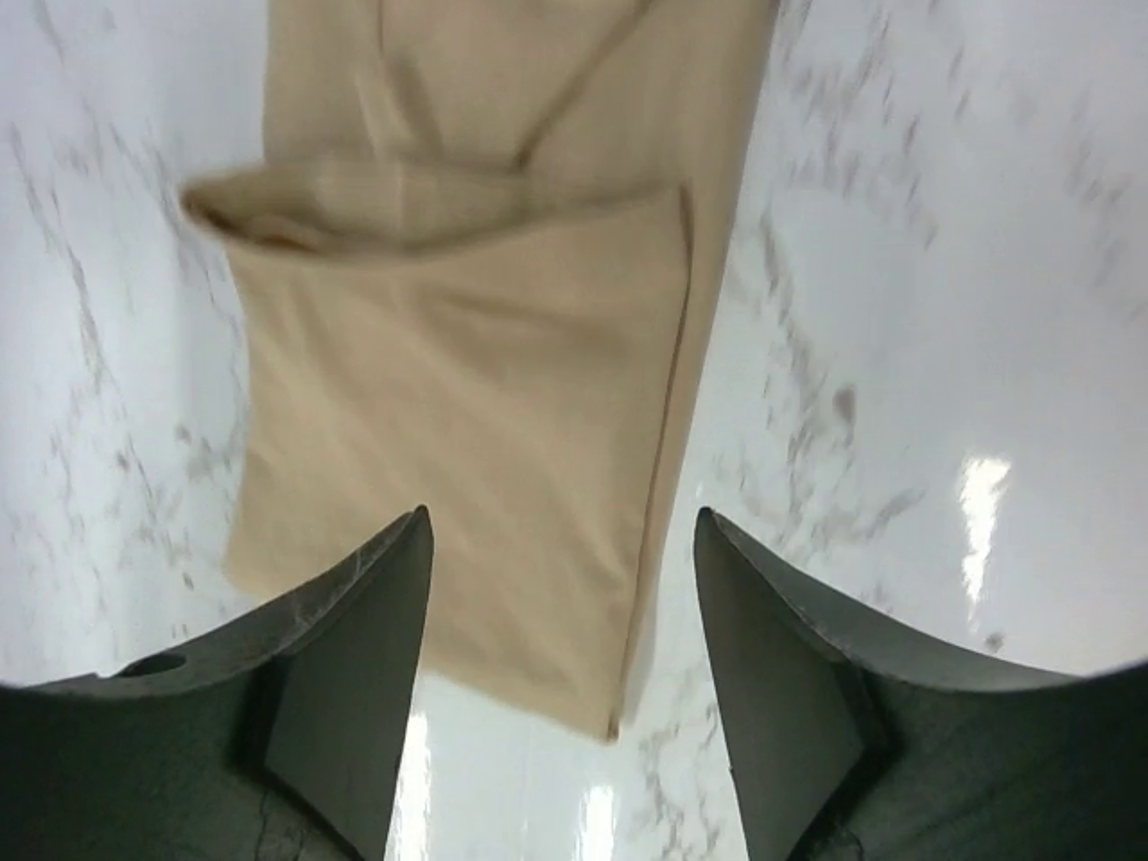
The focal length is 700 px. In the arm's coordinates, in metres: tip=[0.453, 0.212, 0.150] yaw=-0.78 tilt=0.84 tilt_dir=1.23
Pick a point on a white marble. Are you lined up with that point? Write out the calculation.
White marble: at (922, 404)
Going straight down, the gripper lands at: (714, 447)
Offset right in the image ≈ 0.072 m
Offset up in the image ≈ 0.018 m
Image right, in the arm's axes = (cos(yaw), sin(yaw)) = (cos(-0.78), sin(-0.78)) = (0.711, -0.703)
Image up, in the arm's axes = (-sin(yaw), cos(yaw)) = (0.703, 0.711)
Move = offset right × image right + offset up × image up = 0.072 × (0.711, -0.703) + 0.018 × (0.703, 0.711) = (0.064, -0.038) m
New position = tip + move = (0.453, 0.212) + (0.064, -0.038) = (0.517, 0.174) m
Length of the move = √(0.064² + (-0.038)²) = 0.074 m
Lined up (within 0.02 m)? 0.074 ≥ 0.02, so no
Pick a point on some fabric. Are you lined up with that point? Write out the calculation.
Fabric: at (476, 237)
Going straight down, the gripper lands at: (714, 447)
Offset right in the image ≈ -0.100 m
Offset up in the image ≈ 0.084 m
Image right, in the arm's axes = (cos(yaw), sin(yaw)) = (cos(-0.78), sin(-0.78)) = (0.711, -0.703)
Image up, in the arm's axes = (-sin(yaw), cos(yaw)) = (0.703, 0.711)
Move = offset right × image right + offset up × image up = -0.100 × (0.711, -0.703) + 0.084 × (0.703, 0.711) = (-0.012, 0.130) m
New position = tip + move = (0.453, 0.212) + (-0.012, 0.130) = (0.441, 0.342) m
Length of the move = √((-0.012)² + 0.130²) = 0.131 m
Lined up (within 0.02 m)? 0.131 ≥ 0.02, so no
